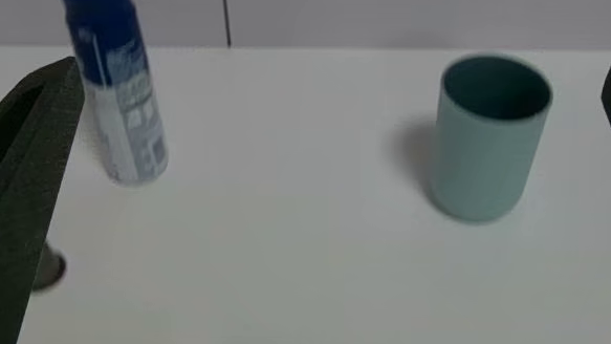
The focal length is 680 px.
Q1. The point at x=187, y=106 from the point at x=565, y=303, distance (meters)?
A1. About 0.334 m, straight-line.

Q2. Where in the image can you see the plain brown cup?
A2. I can't tell, because I don't see any plain brown cup.

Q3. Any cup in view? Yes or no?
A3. yes

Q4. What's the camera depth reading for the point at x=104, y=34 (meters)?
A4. Around 0.414 m.

